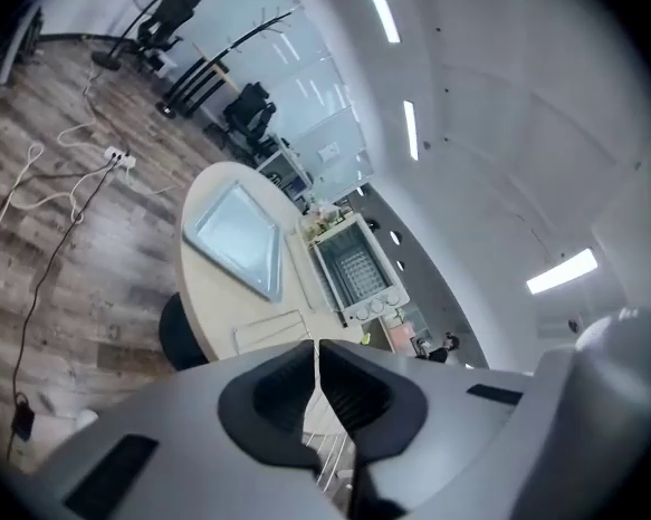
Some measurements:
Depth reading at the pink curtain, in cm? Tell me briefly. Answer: I don't see any pink curtain in this image.
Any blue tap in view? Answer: No.
